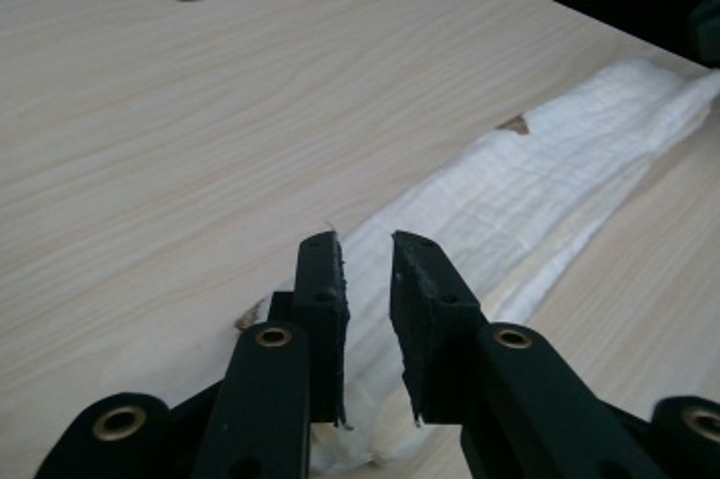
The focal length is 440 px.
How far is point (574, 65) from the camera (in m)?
0.31
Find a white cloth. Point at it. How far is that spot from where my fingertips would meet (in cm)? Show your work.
Where the fingertips would meet: pixel (365, 270), depth ≈ 11.4 cm
White cloth: pixel (513, 206), depth ≈ 20.4 cm
Ahead = object depth - fingertip depth = 20.4 - 11.4 = 9.0 cm
Right of the fingertips ≈ 7.8 cm
Down from the fingertips ≈ -2.4 cm
Total distance = sqrt(ahead^2 + right^2 + down^2) = sqrt(9.0^2 + 7.8^2 + (-2.4)^2) = 12.1 cm
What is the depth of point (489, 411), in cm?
6.9
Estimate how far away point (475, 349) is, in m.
0.07
